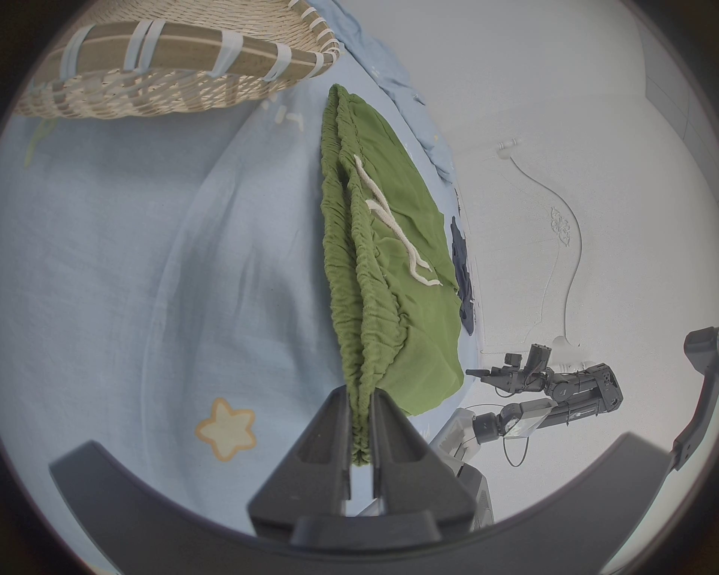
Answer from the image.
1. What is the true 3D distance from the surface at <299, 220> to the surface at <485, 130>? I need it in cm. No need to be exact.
186 centimeters.
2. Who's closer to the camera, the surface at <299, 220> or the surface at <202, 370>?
The surface at <202, 370>.
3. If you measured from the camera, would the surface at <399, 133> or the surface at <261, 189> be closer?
The surface at <261, 189>.
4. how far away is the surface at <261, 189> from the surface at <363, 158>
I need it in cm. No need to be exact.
12 centimeters.
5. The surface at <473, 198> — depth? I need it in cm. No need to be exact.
105 centimeters.
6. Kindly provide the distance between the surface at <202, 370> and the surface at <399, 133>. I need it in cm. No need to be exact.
59 centimeters.
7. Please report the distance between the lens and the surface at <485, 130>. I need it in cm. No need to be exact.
111 centimeters.
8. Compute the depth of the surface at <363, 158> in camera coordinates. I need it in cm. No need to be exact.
18 centimeters.
